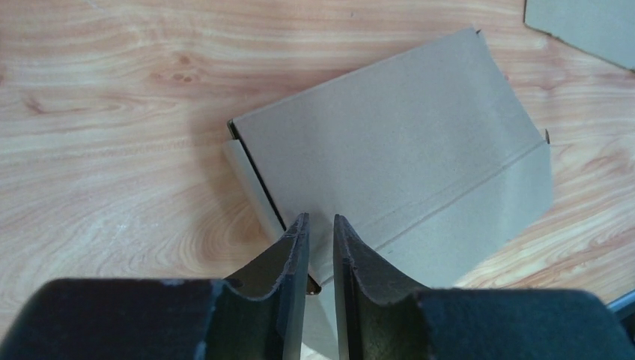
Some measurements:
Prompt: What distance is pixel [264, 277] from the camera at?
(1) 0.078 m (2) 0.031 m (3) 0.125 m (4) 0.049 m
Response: 1

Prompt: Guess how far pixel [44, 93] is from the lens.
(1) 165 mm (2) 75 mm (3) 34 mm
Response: 1

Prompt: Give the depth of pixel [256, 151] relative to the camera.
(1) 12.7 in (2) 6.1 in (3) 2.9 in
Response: 2

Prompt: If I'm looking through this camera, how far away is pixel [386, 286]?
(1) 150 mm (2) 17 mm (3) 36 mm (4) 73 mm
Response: 4

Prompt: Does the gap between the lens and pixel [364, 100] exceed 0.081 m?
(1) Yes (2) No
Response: 1

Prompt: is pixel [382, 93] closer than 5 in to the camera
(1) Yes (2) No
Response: 2

